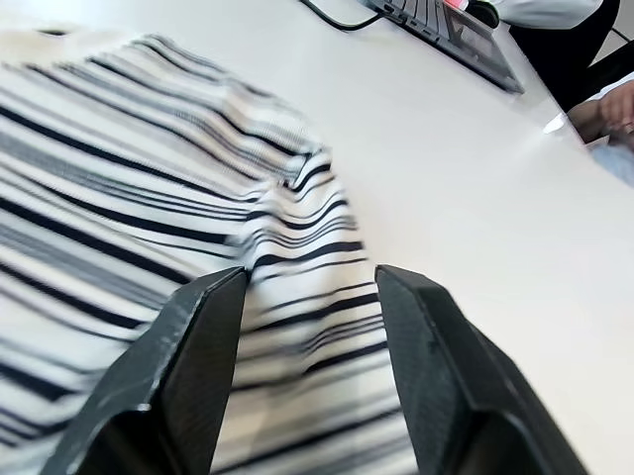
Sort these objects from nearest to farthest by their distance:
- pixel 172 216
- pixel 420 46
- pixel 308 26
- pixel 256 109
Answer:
pixel 172 216, pixel 256 109, pixel 308 26, pixel 420 46

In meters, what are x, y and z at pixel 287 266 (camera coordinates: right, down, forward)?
(-0.011, 0.004, 0.110)

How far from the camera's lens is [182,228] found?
0.107 m

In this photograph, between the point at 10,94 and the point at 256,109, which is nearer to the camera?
the point at 10,94

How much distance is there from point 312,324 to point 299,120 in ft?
0.400

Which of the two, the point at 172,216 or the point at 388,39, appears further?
the point at 388,39

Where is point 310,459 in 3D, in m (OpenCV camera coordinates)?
(-0.002, 0.058, 0.085)

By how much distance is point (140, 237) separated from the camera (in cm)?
9.9

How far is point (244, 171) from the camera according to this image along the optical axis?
0.135 metres

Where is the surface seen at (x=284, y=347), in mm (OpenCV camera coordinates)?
(-10, 30, 96)

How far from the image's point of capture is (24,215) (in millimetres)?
87

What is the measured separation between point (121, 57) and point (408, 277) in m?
0.169

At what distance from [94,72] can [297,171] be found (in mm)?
99

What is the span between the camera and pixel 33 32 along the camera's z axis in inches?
5.21

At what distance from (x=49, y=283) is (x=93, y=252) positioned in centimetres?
1.4

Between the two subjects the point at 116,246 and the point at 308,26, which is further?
the point at 308,26

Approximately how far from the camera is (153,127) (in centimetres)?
12.8

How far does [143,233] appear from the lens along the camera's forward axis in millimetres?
100

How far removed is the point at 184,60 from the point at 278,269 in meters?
0.136

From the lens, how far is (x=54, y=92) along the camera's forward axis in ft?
0.387

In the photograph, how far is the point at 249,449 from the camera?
3.22 inches

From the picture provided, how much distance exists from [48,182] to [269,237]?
0.073 m

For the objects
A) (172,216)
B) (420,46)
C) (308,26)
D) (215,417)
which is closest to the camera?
(215,417)
